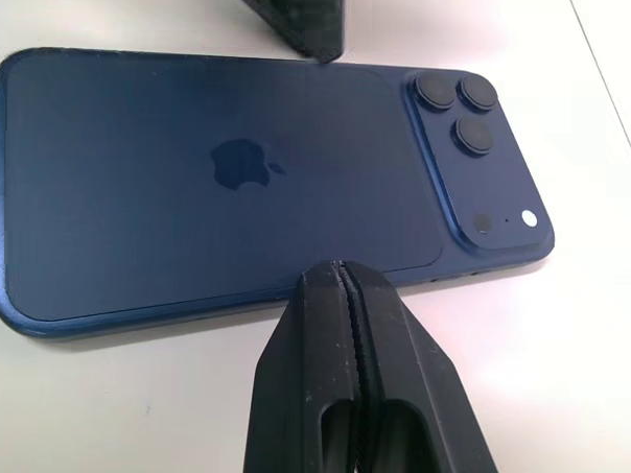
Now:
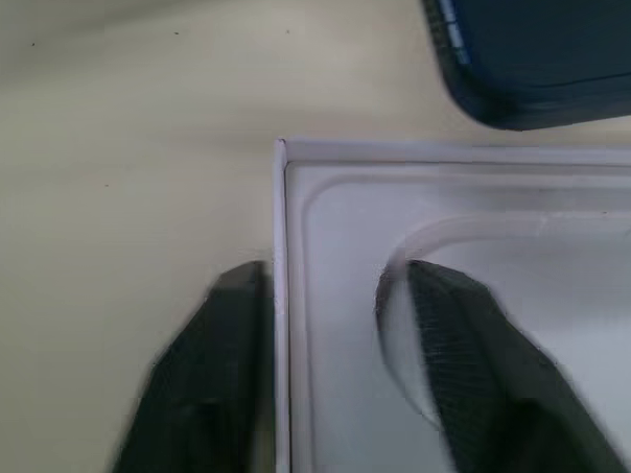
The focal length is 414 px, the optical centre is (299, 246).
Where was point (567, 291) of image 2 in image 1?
out of view
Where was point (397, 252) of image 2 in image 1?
out of view
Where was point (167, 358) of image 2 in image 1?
on the gripper
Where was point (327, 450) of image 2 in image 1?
out of view
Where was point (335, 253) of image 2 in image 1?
out of view
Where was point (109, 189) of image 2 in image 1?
out of view
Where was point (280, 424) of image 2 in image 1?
out of view
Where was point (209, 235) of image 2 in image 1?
out of view
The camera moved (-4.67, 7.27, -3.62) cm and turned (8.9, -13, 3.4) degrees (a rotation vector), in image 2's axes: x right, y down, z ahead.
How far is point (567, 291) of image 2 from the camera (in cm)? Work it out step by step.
In image 1: out of view, so can't triangulate
Depth ≈ 10.8 cm
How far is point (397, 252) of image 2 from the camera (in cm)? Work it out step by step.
In image 1: out of view, so can't triangulate
Depth ≈ 10.5 cm
